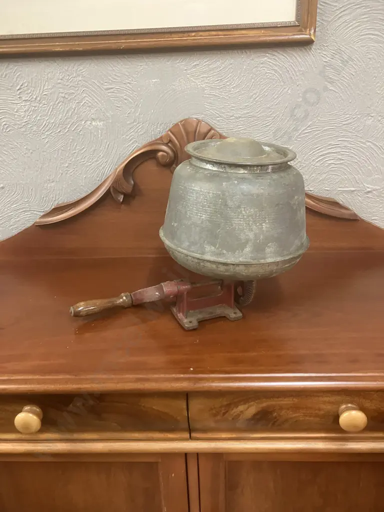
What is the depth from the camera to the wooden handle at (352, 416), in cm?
71.9
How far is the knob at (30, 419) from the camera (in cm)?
74.6
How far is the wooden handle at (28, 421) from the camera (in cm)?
74.6
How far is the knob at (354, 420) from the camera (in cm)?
71.9
